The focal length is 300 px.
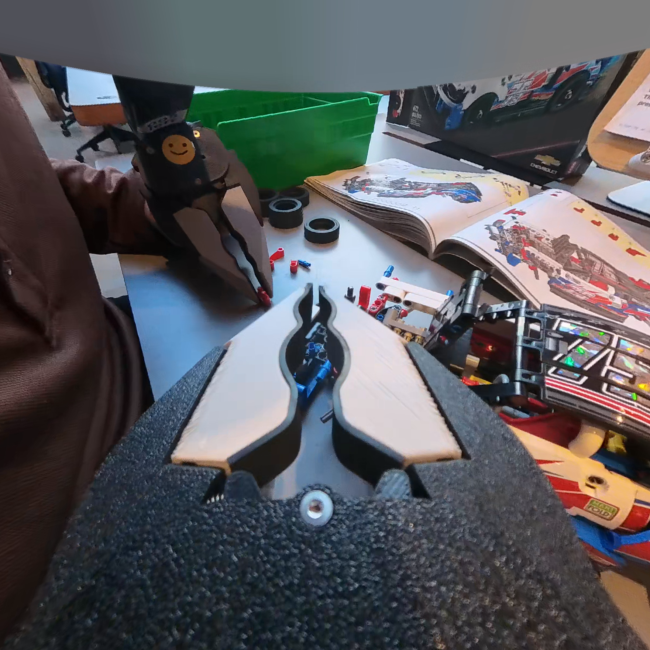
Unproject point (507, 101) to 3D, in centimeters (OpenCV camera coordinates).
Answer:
(31.2, -38.5, 51.0)

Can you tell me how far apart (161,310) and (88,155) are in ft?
11.67

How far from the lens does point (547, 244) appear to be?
0.30m

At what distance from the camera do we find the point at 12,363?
15.8cm

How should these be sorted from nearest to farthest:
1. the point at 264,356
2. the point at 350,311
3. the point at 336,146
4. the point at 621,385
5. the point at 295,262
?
the point at 264,356 < the point at 350,311 < the point at 621,385 < the point at 295,262 < the point at 336,146

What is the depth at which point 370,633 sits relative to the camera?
1.58 inches

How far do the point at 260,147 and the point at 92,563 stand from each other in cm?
43.8

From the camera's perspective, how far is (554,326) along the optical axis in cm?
16.3

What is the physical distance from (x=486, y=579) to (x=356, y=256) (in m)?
0.31

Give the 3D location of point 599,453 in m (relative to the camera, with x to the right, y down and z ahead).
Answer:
(0.124, 0.058, 0.139)

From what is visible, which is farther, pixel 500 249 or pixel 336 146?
pixel 336 146

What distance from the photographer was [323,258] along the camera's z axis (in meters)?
0.33

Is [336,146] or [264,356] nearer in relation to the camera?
[264,356]

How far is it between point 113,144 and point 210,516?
391.1 cm

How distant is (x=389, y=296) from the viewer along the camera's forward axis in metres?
0.22

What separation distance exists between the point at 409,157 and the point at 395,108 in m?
0.26

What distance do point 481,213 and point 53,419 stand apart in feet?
1.40

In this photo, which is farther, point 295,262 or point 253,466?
point 295,262

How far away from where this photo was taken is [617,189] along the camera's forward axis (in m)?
0.46

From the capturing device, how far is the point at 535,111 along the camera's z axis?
480 millimetres

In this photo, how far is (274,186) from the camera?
0.44 metres

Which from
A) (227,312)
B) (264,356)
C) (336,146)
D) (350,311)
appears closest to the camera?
(264,356)

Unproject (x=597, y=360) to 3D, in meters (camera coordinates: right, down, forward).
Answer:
(0.130, 0.017, 0.147)
